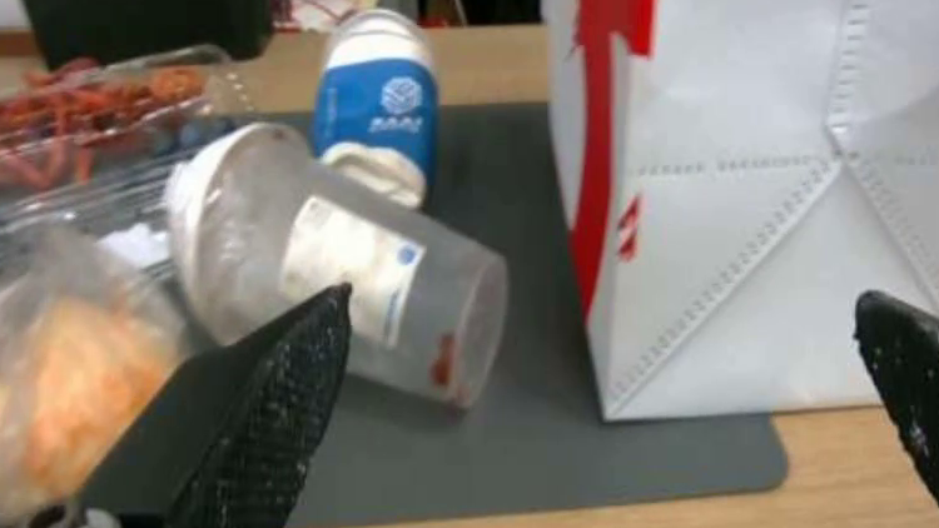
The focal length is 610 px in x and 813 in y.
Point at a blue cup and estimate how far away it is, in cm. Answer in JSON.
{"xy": [377, 106], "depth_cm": 44.2}
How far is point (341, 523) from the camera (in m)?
0.246
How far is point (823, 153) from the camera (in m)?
0.238
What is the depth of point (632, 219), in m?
0.244
